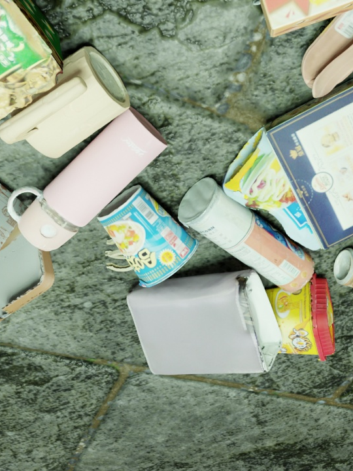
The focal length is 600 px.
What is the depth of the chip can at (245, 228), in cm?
84.7
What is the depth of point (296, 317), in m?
0.90
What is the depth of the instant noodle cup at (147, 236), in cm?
79.2
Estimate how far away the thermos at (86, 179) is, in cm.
71.6
